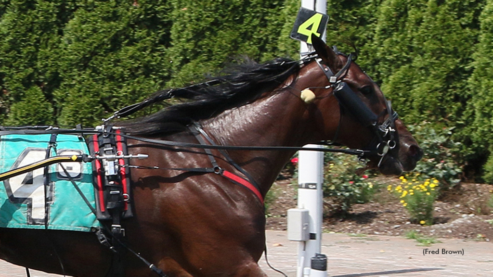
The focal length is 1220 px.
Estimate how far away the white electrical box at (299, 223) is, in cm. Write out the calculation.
Endpoints: (298, 208), (298, 241)
True size ≈ 26.7 cm
Size in pixels = 241 - 208 = 33 px
Distance from the camera = focal length * true size / size in pixels = 1220 * 26.7 / 33 = 987.1 cm
